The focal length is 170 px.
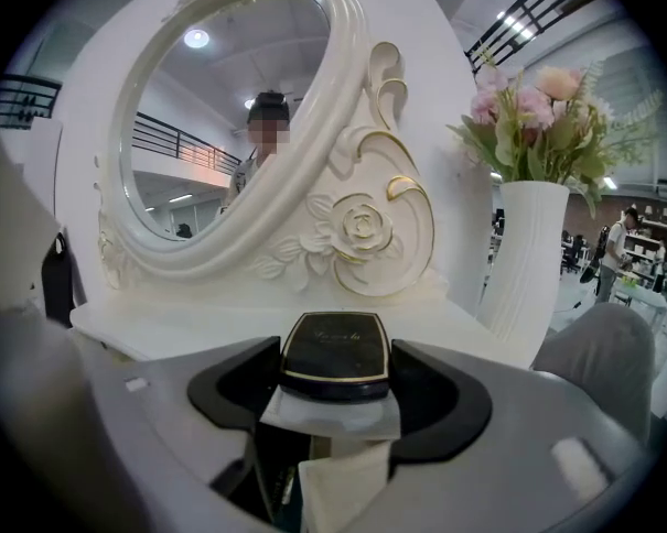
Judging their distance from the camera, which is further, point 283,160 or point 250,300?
point 250,300

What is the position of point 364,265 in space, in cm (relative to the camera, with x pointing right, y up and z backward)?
(3.2, 0.1, -17.1)

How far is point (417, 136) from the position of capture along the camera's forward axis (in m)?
0.170

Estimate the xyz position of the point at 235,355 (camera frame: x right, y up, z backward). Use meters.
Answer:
(-0.051, -0.047, -0.075)

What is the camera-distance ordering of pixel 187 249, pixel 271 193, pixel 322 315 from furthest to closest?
pixel 187 249 → pixel 271 193 → pixel 322 315

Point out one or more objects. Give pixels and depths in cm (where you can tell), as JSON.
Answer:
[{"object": "black compact", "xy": [336, 356], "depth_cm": 10.2}, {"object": "mirror", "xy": [235, 126]}]

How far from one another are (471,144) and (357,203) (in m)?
0.149

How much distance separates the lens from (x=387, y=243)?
15.5cm

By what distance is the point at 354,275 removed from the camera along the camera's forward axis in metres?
0.177

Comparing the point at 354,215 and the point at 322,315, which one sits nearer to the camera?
the point at 322,315

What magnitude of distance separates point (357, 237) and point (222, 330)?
0.582 ft

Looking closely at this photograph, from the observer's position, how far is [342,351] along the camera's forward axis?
10.4 centimetres

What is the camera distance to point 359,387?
89mm

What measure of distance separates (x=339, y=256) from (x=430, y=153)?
0.619 feet

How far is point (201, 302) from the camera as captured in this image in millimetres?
200

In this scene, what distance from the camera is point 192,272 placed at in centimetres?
18.0

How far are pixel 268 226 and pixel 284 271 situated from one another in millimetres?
54

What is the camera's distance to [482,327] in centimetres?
13.4
